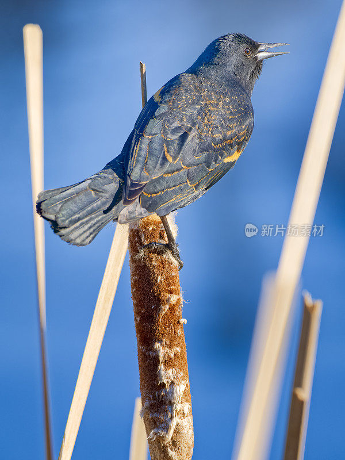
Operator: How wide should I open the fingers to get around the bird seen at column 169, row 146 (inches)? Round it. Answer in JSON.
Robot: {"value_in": 3}
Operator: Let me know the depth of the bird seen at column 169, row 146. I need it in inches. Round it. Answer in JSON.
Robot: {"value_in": 17}
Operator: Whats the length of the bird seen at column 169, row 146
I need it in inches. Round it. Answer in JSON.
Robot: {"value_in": 8}
